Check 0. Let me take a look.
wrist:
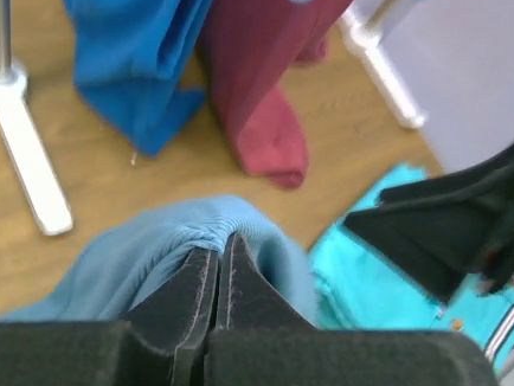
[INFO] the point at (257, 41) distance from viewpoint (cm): 45
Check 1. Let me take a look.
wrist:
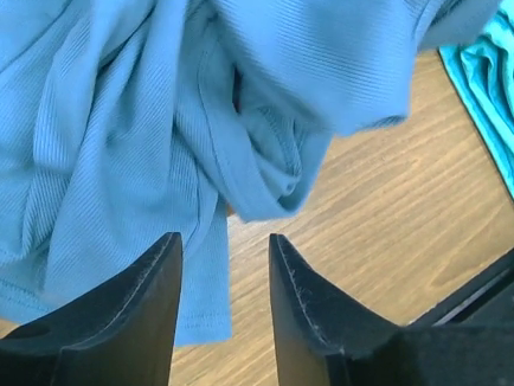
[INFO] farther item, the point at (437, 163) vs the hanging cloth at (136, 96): point at (437, 163)
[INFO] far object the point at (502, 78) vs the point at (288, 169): point at (502, 78)
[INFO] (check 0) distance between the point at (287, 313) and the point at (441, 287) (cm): 22
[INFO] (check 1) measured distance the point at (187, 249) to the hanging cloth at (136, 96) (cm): 9
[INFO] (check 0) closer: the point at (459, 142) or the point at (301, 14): point at (301, 14)
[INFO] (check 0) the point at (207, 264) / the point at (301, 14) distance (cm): 32
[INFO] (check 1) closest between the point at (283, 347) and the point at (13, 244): point at (283, 347)
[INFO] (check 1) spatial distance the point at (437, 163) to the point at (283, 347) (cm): 29
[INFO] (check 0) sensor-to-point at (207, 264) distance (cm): 11
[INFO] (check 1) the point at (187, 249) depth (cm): 25
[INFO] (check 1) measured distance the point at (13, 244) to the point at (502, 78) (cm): 33
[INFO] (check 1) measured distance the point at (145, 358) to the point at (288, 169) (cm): 18
